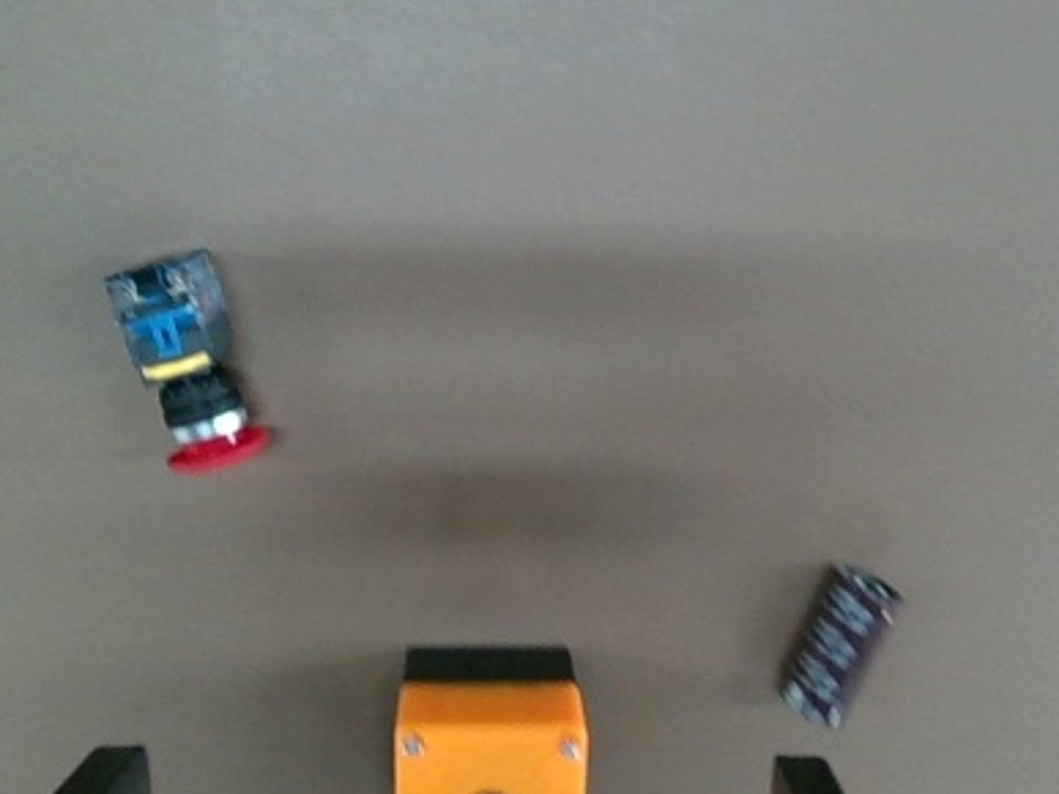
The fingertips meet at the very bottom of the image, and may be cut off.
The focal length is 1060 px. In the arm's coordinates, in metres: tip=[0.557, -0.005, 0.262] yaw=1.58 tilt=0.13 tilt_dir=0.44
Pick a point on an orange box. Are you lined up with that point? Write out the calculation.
Orange box: at (493, 726)
Going straight down, the gripper lands at: (468, 389)
Offset right in the picture ≈ 0.006 m
Offset up in the picture ≈ -0.118 m
Picture right, in the arm's axes = (cos(yaw), sin(yaw)) = (cos(1.58), sin(1.58)) = (-0.009, 1.000)
Picture up, in the arm's axes = (-sin(yaw), cos(yaw)) = (-1.000, -0.009)
Move = offset right × picture right + offset up × picture up = 0.006 × (-0.009, 1.000) + (-0.118) × (-1.000, -0.009) = (0.118, 0.007) m
Target = tip + move = (0.557, -0.005) + (0.118, 0.007) = (0.675, 0.002) m
Length of the move = √(0.118² + 0.007²) = 0.118 m
Lined up (within 0.02 m)? 0.118 ≥ 0.02, so no
